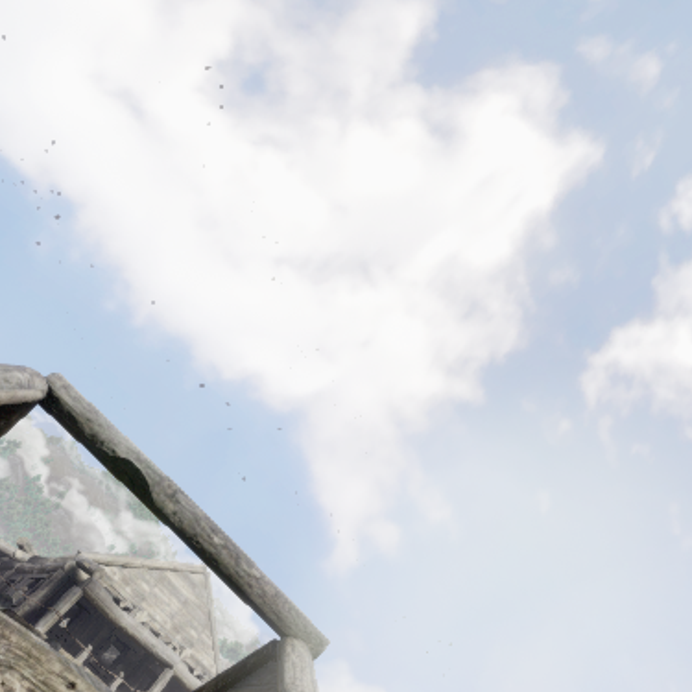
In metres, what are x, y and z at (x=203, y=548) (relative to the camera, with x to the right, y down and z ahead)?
(-1.83, 2.76, 7.90)

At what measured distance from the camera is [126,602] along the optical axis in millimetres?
20987

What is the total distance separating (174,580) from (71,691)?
24353 mm

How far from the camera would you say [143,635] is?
20.9 m

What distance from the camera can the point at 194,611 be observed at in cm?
2501

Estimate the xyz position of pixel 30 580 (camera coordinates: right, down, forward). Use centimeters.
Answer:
(-1131, 882, 2262)

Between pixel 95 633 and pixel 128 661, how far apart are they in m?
1.69

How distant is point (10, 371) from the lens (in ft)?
23.2

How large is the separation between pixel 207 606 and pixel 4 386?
2180 cm

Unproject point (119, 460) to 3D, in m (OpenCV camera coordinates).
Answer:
(-2.86, 1.58, 8.07)

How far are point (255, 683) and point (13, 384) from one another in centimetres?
457

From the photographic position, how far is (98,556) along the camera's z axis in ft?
75.7

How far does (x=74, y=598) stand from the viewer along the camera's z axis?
1979 cm

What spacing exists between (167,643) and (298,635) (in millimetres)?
16933

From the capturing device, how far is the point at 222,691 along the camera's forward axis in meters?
7.93

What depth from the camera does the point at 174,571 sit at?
24913 mm

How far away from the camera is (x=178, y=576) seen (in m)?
25.0
